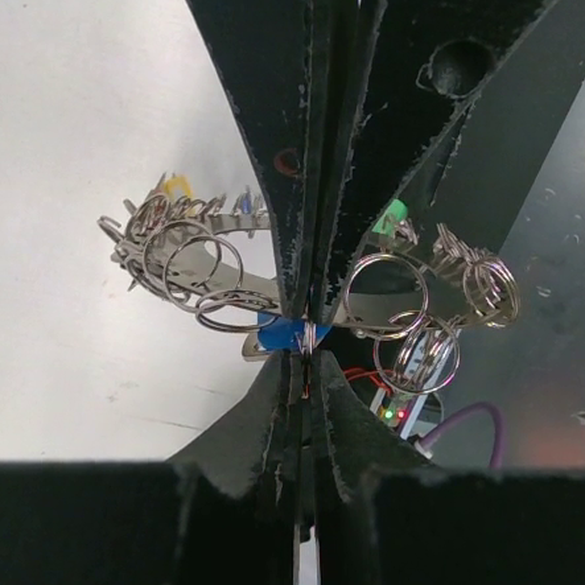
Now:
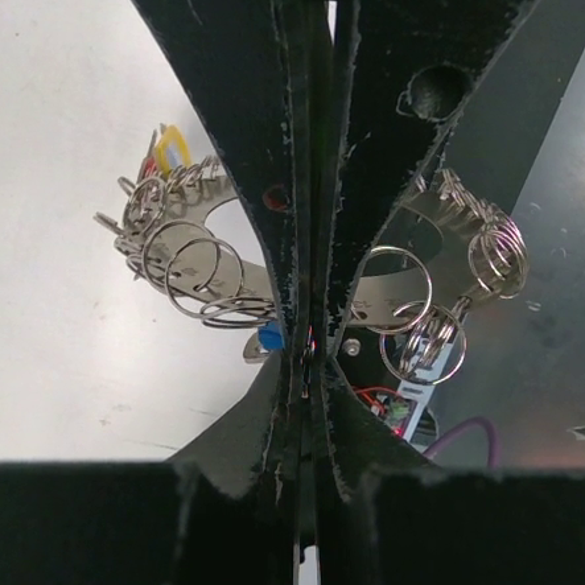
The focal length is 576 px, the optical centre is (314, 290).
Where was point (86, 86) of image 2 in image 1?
[96, 61]
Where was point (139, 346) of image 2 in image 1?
[147, 324]
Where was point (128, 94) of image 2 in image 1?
[139, 70]
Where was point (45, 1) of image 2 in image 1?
out of view
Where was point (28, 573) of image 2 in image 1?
on the gripper
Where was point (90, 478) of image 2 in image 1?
on the gripper
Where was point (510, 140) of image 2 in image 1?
[528, 124]
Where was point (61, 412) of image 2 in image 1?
[69, 388]
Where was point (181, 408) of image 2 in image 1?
[188, 386]
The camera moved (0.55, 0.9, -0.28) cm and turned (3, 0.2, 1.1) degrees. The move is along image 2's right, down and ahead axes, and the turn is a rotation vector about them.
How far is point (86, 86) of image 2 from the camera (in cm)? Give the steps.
In image 1: (96, 61)
Lens distortion: small
Corrected for the turn = (96, 61) rotated by (-3, -0.2, -1.1) degrees = (94, 99)
Parallax in y = 99 - 86 = 13 px
Pixels from centre = 99 - 290 = -191 px
Depth = (focal length · move down - pixels from centre · move ahead) / parallax = (576 · 0.9 - (-191) · (-0.28)) / 13 = (518.4 - 53.48) / 13 = 464.92 / 13 = 35.8 cm
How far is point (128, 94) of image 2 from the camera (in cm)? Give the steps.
In image 1: (139, 70)
Lens distortion: small
Corrected for the turn = (139, 70) rotated by (-3, -0.2, -1.1) degrees = (136, 107)
Parallax in y = 107 - 94 = 13 px
Pixels from centre = 107 - 290 = -183 px
Depth = (focal length · move down - pixels from centre · move ahead) / parallax = (576 · 0.9 - (-183) · (-0.28)) / 13 = (518.4 - 51.24) / 13 = 467.16 / 13 = 35.9 cm
